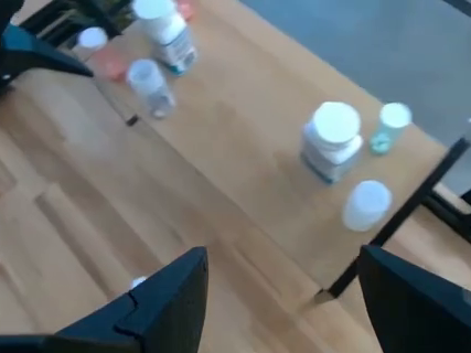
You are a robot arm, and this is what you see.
- up/down move to align with the white cap at (396, 115) (tool frame): up 1.3 cm
- forward gripper travel left to the white cap at (396, 115): 23.4 cm
- fingertip-to-white cap at (396, 115) lateral offset: right 11.7 cm
